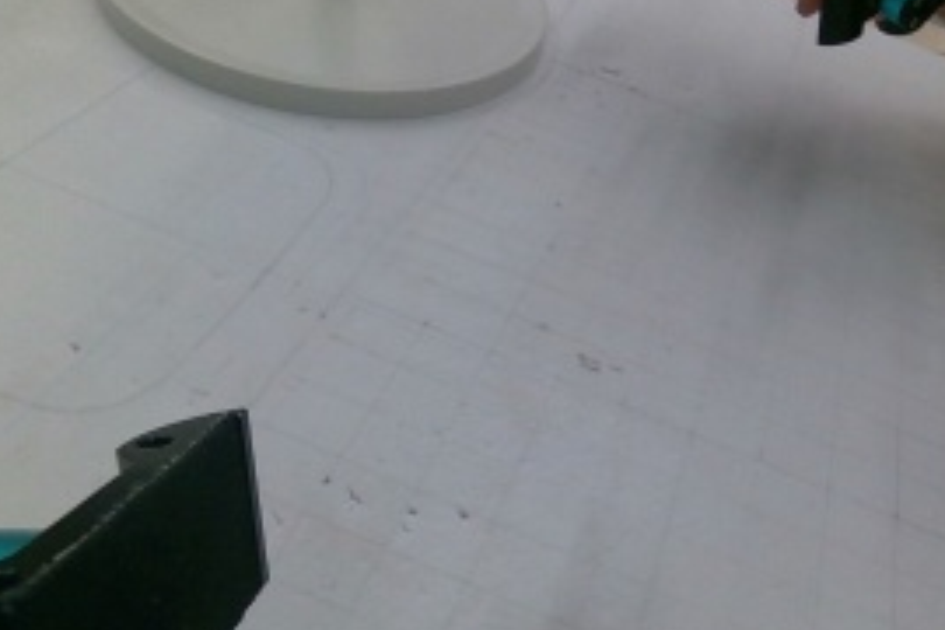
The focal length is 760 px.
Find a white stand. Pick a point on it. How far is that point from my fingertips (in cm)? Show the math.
Where the fingertips would meet: pixel (614, 453), depth ≈ 11.4 cm
White stand: pixel (320, 47), depth ≈ 32.4 cm
Ahead = object depth − fingertip depth = 32.4 − 11.4 = 21.0 cm
Right of the fingertips ≈ -10.8 cm
Down from the fingertips ≈ -16.0 cm
Straight-line distance = √(ahead² + right² + down²) = √(21.0² + (-10.8)² + (-16.0)²) = 28.5 cm
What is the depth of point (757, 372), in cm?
27.8
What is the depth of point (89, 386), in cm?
21.3
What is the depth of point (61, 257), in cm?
23.9
